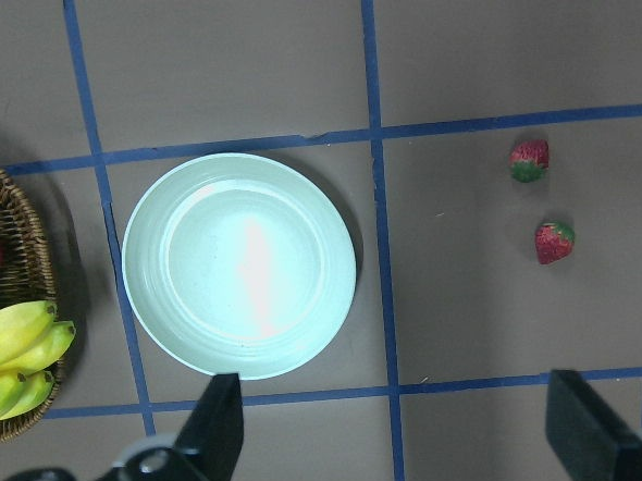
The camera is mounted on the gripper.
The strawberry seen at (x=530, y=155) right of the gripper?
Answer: yes
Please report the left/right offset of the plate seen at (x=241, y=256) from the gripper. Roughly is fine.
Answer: 12 cm left
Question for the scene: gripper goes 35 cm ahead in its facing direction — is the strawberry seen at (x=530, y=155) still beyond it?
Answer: no
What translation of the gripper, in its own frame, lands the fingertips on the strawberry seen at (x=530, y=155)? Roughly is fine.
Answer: 12 cm right, 7 cm up, 27 cm forward
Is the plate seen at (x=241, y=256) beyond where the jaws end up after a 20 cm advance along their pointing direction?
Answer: yes
